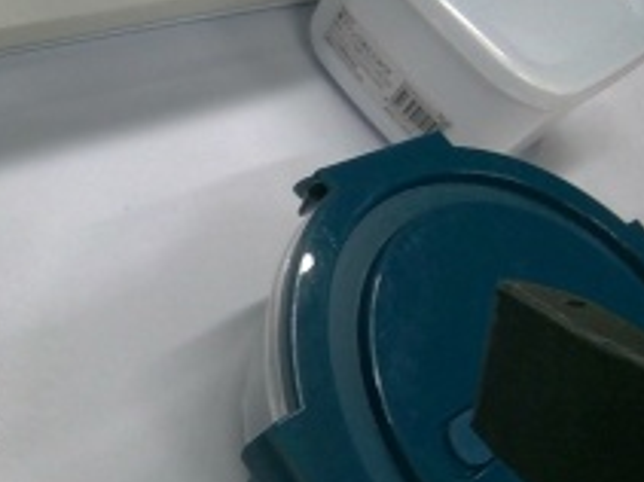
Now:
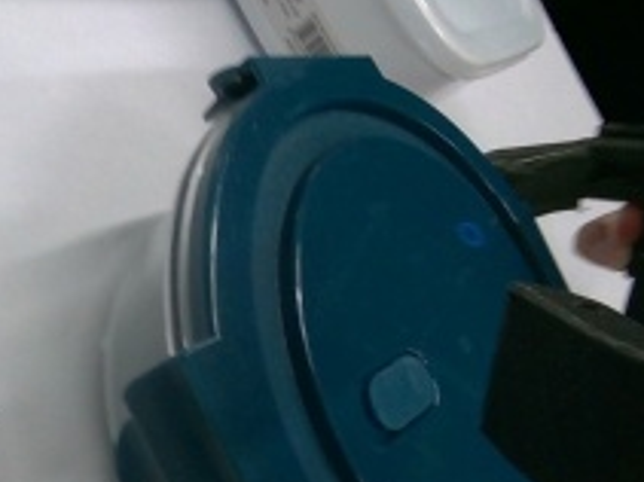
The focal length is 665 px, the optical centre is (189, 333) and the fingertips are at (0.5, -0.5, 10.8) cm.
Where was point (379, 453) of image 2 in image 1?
out of view
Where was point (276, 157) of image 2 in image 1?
[348, 247]
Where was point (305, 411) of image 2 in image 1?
[389, 457]
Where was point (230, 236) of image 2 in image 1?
[308, 326]
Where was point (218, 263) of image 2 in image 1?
[299, 350]
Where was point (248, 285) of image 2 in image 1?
[327, 362]
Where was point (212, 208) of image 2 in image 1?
[291, 304]
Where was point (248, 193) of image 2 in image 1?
[323, 285]
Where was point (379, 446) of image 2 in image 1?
[462, 480]
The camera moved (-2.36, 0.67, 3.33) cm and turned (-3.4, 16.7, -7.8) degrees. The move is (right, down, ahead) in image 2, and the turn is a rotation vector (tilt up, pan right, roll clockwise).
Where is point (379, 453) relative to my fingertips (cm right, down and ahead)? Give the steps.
Same point in image 1: out of view, so can't triangulate
Estimated depth ≈ 12.1 cm
Right of the camera = (x - centre x) × depth / focal length = (379 - 189) × 12.1 / 665 = 3.5 cm
Down from the camera = (y - centre y) × depth / focal length = (453 - 333) × 12.1 / 665 = 2.2 cm
From the fingertips = (right, down, depth) - fingertips = (3.5, 2.2, 12.1) - (0.5, -0.5, 10.8) = (3.0, 2.7, 1.3) cm
Would closing now pinch that exact spot? no
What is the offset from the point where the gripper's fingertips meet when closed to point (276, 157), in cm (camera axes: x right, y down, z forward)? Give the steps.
Same point in image 1: (348, 247)
Lens distortion: small
With the camera's turn undone = (348, 247) rotated by (3.4, -16.7, 7.8) degrees = (165, 218)
Parallax in x = 165 - 276 = -111 px
Pixels from centre = 165 - 189 = -24 px
Depth = (focal length × move right - pixels from centre × move ahead) / parallax = (665 × (-2.36) - (-24) × 3.33) / (-111) = (-1569.4 - (-79.92)) / (-111) = -1489.48 / (-111) = 13.4 cm
Right of the camera = (x - centre x) × depth / focal length = (276 - 189) × 13.4 / 665 = 1.8 cm
Down from the camera = (y - centre y) × depth / focal length = (157 - 333) × 13.4 / 665 = -3.5 cm
From the fingertips = (right, down, depth) - fingertips = (1.8, -3.5, 13.4) - (0.5, -0.5, 10.8) = (1.3, -3.0, 2.6) cm
Would closing now pinch that exact spot? no
